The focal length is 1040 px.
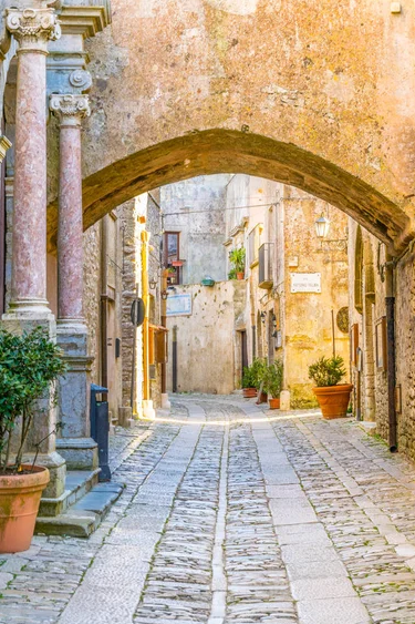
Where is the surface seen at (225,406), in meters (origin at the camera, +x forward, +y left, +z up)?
(27.27, -0.47, -2.48)

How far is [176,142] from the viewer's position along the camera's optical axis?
37.2ft

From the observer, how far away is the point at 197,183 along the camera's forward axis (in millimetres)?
44641

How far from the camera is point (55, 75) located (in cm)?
1006

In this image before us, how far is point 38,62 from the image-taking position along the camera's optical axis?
777 cm

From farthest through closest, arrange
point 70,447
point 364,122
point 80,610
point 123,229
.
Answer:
point 123,229 → point 364,122 → point 70,447 → point 80,610

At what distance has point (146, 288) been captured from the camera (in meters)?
21.6

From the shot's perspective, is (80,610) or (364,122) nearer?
(80,610)

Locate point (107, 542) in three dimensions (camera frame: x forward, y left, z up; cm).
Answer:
(676, 65, -150)

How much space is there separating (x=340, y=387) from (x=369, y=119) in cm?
823

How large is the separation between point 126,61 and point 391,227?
3492 millimetres

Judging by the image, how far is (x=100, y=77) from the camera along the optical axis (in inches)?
443

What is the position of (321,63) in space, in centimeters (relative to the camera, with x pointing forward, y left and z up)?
(1115, -123, 267)

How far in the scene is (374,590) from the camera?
17.5 ft

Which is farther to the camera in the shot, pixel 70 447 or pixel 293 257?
pixel 293 257

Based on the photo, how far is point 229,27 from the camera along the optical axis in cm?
1125

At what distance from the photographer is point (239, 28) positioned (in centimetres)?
1126

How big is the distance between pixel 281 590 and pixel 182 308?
35.4m

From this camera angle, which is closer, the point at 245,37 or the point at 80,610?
the point at 80,610

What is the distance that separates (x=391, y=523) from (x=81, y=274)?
417cm

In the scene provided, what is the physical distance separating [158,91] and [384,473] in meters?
4.69

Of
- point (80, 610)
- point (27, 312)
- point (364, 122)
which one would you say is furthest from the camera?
point (364, 122)

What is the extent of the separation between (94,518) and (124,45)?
592cm
